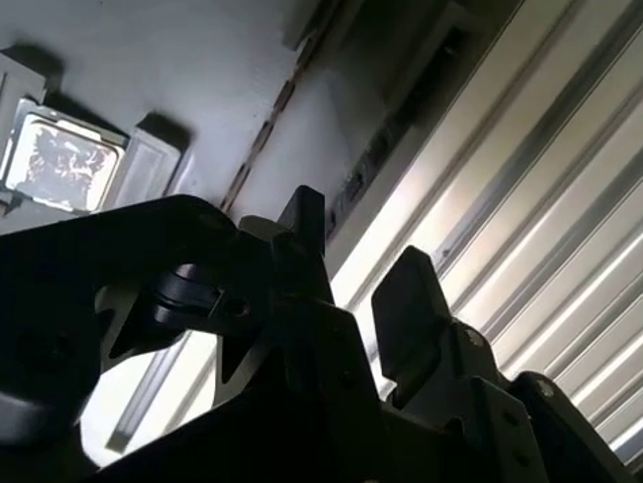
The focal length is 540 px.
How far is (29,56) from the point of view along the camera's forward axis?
0.182 m

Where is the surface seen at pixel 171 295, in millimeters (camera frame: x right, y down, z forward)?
(-27, 10, 97)

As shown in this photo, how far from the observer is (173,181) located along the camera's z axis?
0.200m

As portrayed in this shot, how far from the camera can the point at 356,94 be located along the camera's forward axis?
0.605ft

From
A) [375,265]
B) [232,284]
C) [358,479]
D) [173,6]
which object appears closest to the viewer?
[358,479]

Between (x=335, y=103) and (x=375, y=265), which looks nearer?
(x=335, y=103)

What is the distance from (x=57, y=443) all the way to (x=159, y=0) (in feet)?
0.489

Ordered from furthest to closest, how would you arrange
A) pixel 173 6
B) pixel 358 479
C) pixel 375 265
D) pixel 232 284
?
pixel 375 265, pixel 173 6, pixel 232 284, pixel 358 479

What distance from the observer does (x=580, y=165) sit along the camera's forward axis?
7.90 inches

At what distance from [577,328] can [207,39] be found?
0.192m

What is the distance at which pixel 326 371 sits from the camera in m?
0.080

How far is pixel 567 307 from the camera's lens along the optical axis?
229mm

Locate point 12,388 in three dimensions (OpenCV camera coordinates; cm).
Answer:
(-3.6, 1.7, 6.2)

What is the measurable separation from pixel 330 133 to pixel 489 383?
11.7 cm

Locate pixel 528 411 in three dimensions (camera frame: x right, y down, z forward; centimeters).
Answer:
(4.1, 3.4, 10.4)

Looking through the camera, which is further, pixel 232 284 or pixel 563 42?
pixel 563 42

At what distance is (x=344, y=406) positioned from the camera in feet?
0.242

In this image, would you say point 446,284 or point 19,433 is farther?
point 446,284

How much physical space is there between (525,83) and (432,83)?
0.045 metres

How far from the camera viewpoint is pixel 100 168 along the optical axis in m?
0.194

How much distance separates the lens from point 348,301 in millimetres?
230

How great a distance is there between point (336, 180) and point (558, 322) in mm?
120

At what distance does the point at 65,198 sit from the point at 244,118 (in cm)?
7.2
